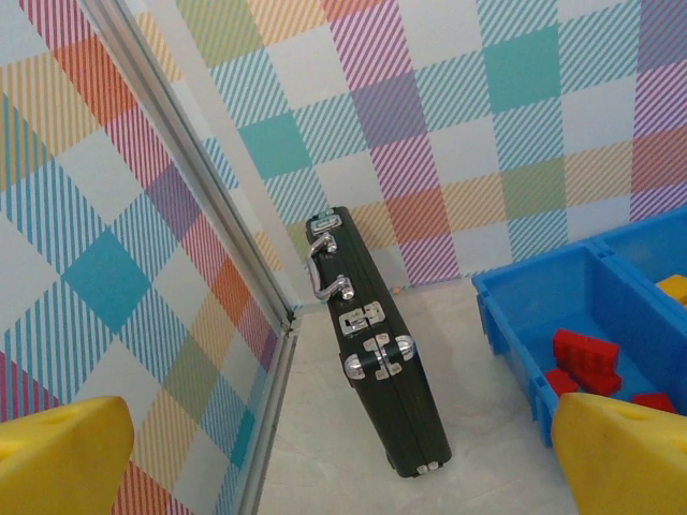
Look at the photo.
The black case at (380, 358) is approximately 0.062 metres in width.
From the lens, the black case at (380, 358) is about 0.355 metres away.
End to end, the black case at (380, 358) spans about 0.335 metres.
